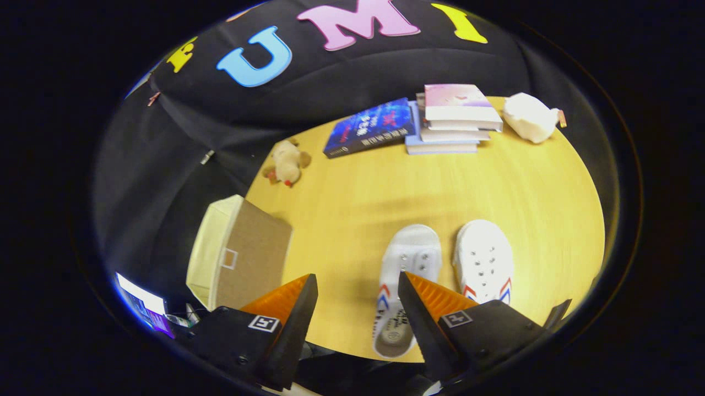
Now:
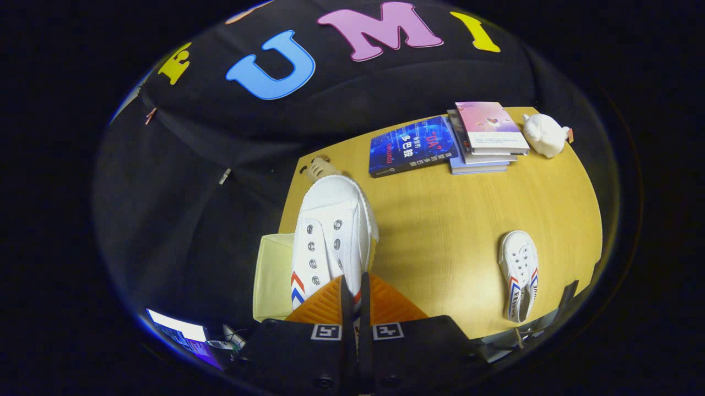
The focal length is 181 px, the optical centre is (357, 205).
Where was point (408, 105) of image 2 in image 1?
[382, 91]
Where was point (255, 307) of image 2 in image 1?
[192, 275]
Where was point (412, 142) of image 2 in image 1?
[369, 121]
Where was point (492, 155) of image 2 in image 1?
[454, 131]
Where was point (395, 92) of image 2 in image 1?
[367, 78]
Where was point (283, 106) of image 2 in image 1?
[263, 93]
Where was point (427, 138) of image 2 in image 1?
[385, 116]
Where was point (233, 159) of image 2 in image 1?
[217, 142]
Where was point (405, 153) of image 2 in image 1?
[359, 131]
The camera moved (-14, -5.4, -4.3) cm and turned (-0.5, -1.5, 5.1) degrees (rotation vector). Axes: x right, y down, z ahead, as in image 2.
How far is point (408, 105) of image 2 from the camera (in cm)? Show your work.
Match in image 1: (382, 91)
Lens distortion: too large to triangulate
Depth by eye ~ 59.9 cm
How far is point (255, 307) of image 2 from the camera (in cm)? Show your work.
Match in image 1: (192, 275)
Lens distortion: too large to triangulate
Depth by eye ~ 33.3 cm
